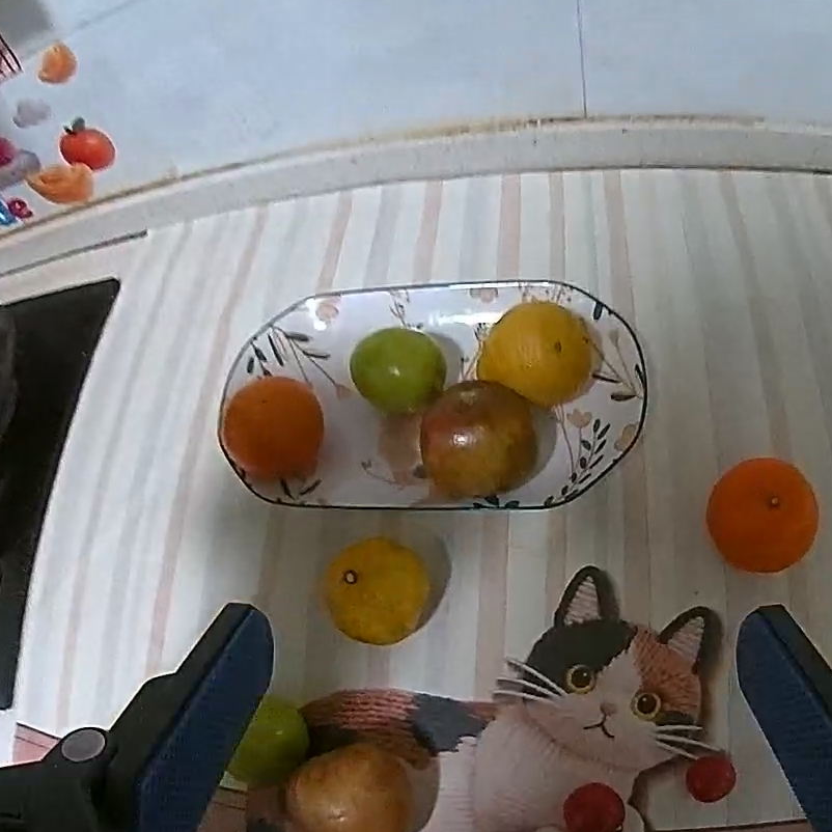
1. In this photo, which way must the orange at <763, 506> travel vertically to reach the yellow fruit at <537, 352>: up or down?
Up
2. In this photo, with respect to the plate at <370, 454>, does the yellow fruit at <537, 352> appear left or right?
Right
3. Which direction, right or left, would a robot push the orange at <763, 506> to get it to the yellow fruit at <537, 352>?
Left
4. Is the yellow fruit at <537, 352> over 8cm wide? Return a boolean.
False
